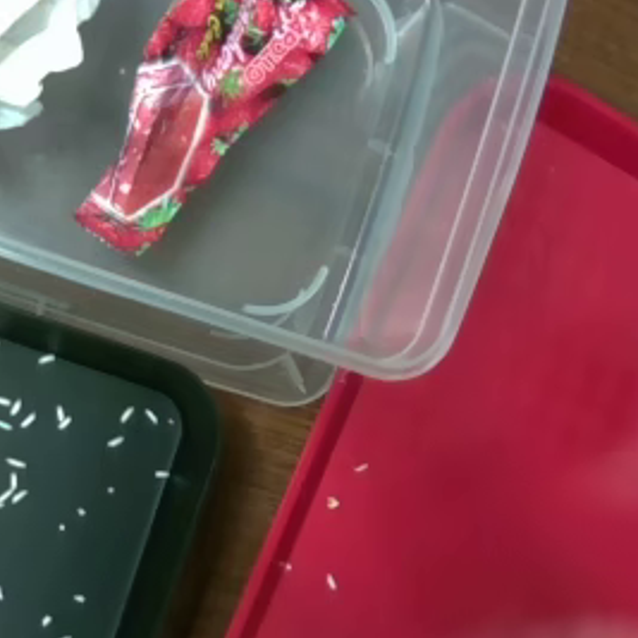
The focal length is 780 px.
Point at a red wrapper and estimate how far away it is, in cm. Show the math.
Position in the image: (237, 44)
Endpoints: (146, 51), (239, 135)
Apparent size = √((239 − 146)² + (135 − 51)²) = 125 px
Actual size ≈ 4.3 cm
Depth = focal length × actual size / apparent size = 780 × 4.3 / 125 = 26.8 cm
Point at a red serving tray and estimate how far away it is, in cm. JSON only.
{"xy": [524, 546], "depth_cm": 34.7}
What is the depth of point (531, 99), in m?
0.232
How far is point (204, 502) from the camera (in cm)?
30.2
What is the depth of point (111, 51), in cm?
29.2
